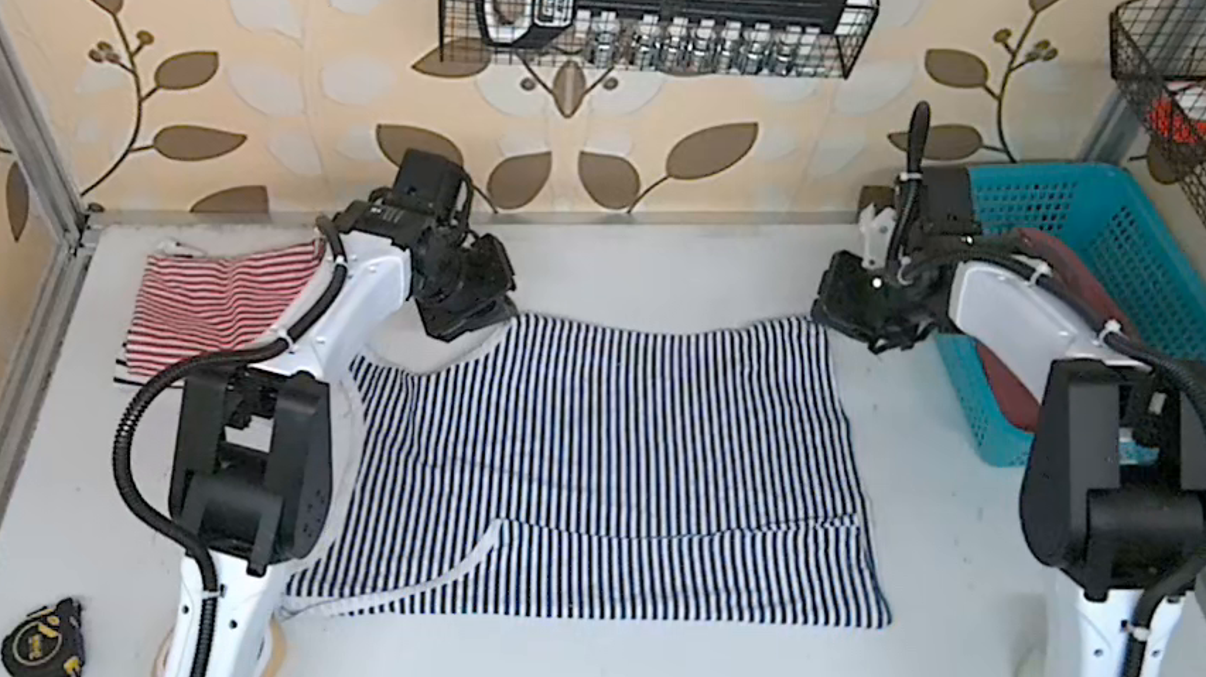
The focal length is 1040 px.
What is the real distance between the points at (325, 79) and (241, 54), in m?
0.09
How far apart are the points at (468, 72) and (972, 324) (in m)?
0.58
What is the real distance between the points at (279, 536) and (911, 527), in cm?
61.5
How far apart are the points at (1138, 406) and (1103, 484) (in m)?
0.07
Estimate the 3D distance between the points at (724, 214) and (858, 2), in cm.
43.0
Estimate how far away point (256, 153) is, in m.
1.19
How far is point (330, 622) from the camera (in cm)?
92.3
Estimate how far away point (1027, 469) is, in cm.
65.0
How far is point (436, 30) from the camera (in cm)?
86.0
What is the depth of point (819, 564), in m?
0.95
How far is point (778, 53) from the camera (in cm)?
89.3
